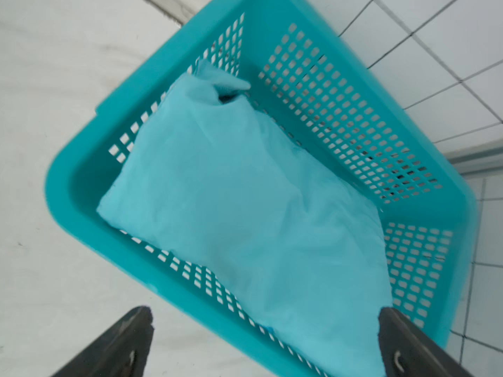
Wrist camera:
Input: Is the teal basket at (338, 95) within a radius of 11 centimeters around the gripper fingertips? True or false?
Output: false
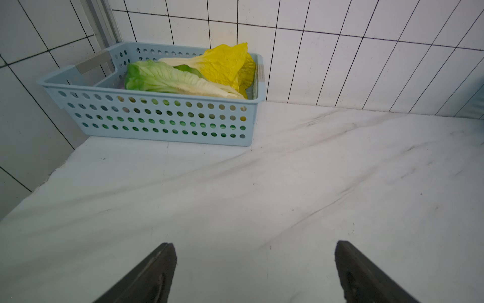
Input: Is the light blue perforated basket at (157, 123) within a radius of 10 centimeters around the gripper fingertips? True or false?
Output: false
